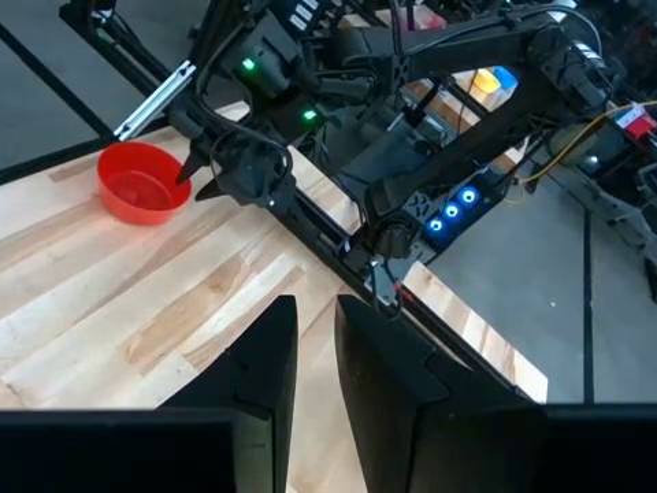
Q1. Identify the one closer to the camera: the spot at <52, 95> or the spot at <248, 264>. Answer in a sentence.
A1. I'd say the spot at <248, 264>.

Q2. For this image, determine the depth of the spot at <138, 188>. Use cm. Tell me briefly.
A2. About 58.2 centimeters.

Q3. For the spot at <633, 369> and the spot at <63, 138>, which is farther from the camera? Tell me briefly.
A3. the spot at <633, 369>

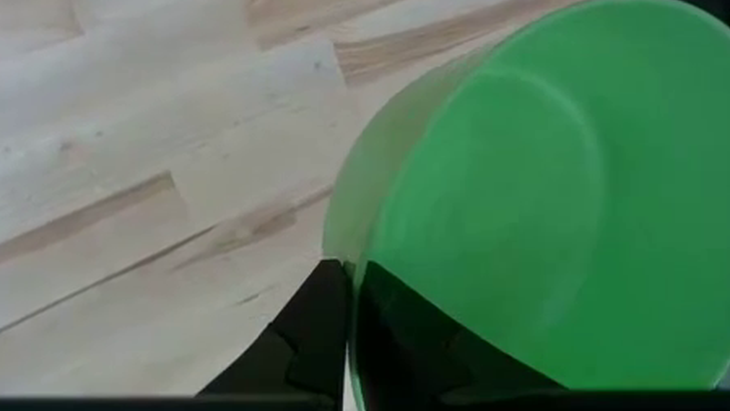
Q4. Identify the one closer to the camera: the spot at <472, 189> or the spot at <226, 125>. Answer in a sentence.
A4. I'd say the spot at <472, 189>.

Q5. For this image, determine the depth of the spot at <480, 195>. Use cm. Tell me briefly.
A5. About 15.7 centimeters.

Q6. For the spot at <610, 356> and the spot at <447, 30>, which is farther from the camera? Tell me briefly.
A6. the spot at <447, 30>

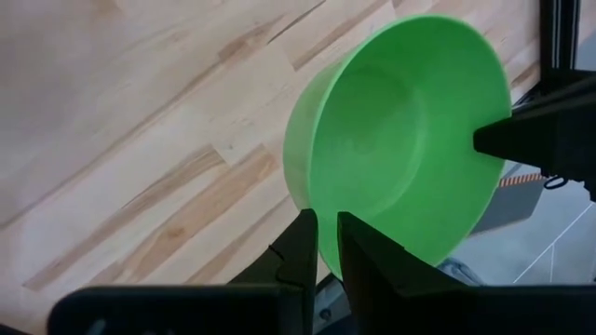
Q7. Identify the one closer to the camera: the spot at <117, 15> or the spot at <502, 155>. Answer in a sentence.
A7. I'd say the spot at <502, 155>.

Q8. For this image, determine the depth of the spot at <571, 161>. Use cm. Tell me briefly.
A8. About 14.1 centimeters.

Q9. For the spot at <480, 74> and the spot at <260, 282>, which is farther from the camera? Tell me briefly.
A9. the spot at <480, 74>

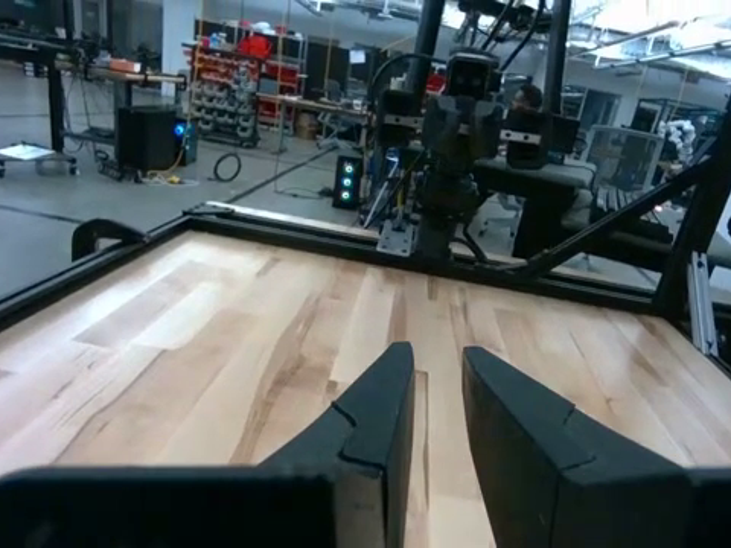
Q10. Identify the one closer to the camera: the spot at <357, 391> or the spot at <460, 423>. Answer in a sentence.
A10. I'd say the spot at <357, 391>.

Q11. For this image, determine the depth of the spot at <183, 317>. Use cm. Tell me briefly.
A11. About 50.5 centimeters.

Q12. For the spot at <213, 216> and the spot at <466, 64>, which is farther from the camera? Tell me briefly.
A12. the spot at <213, 216>

